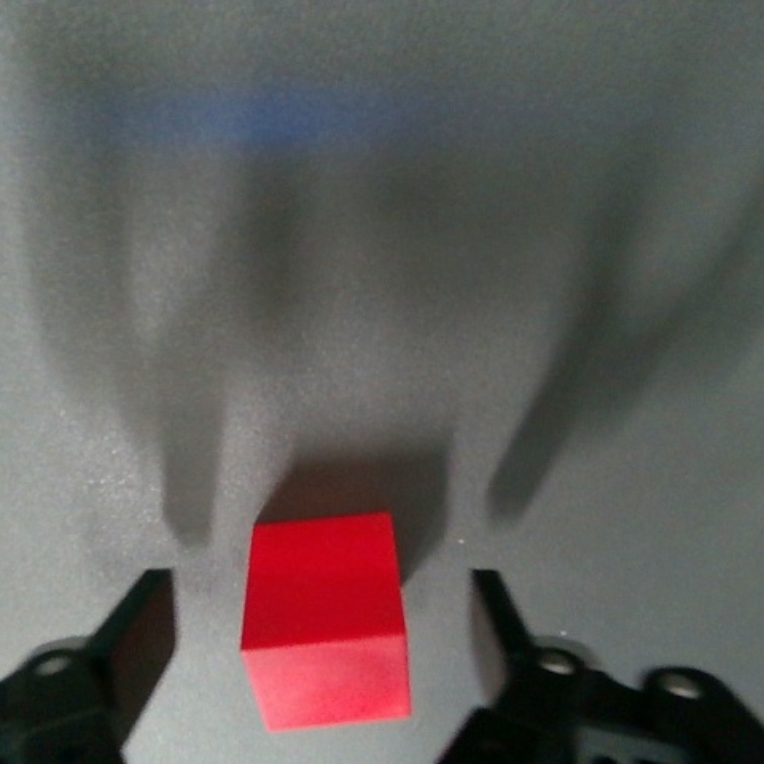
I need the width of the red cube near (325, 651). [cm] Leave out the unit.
3
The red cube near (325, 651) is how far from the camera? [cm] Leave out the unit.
12
